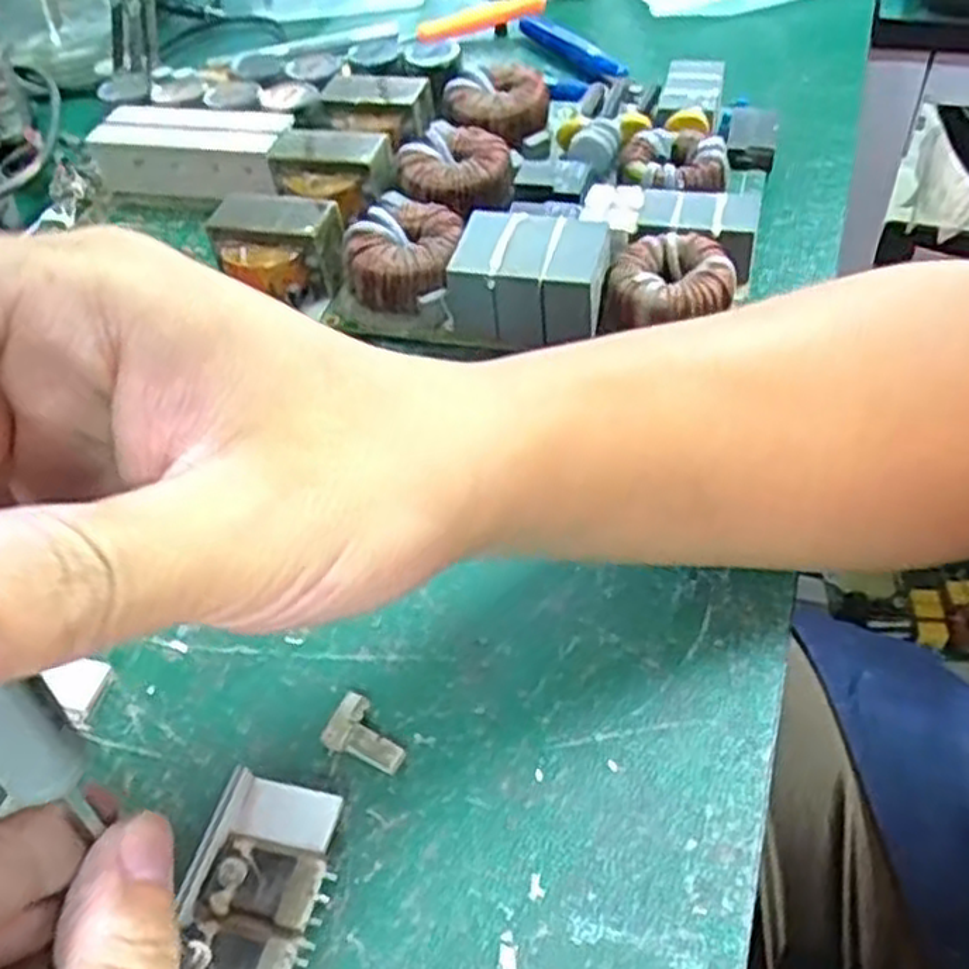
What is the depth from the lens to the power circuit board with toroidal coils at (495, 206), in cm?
44.6
